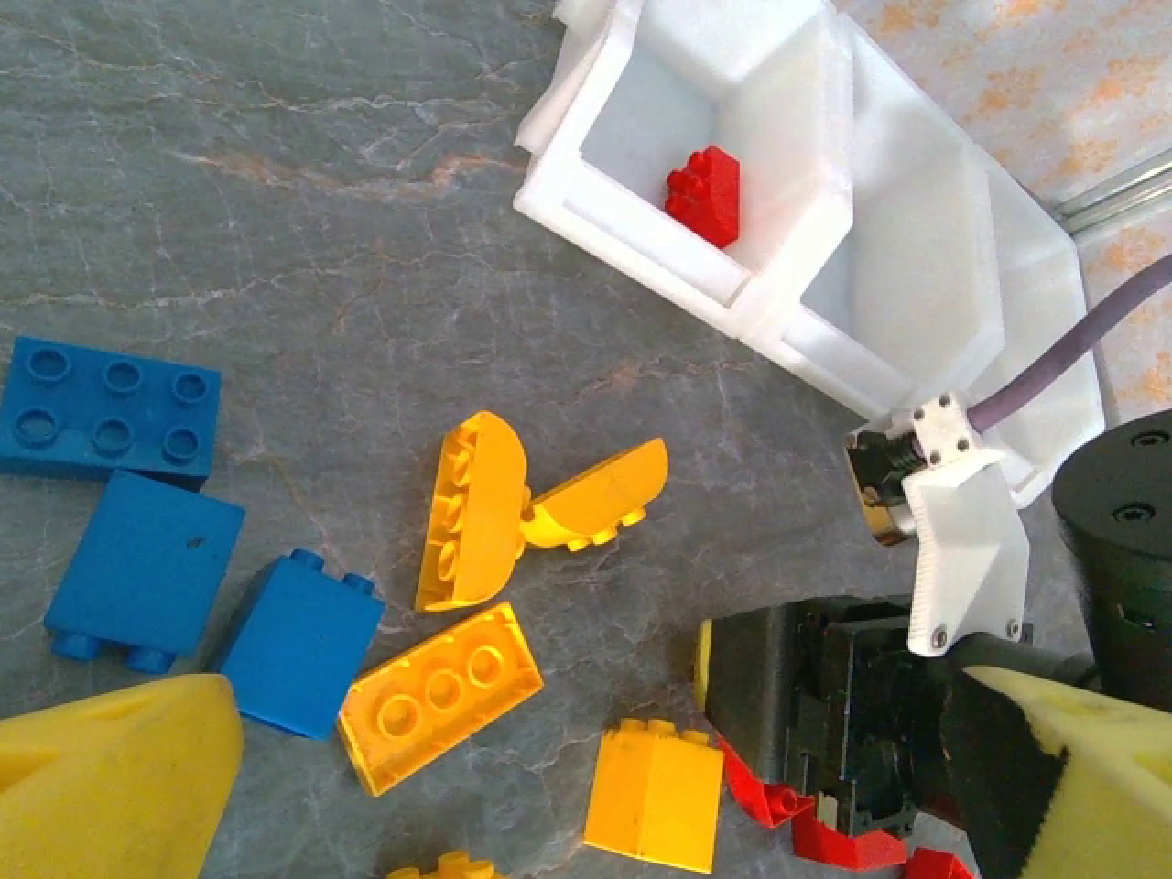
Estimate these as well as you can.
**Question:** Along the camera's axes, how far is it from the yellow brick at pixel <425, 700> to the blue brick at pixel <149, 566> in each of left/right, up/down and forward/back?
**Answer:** 56 millimeters to the left, 49 millimeters up, 49 millimeters back

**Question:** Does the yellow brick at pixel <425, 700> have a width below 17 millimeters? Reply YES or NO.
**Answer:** NO

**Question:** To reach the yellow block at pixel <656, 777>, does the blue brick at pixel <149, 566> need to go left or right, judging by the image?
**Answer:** right

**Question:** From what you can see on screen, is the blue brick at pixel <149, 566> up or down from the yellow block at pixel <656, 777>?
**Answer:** up

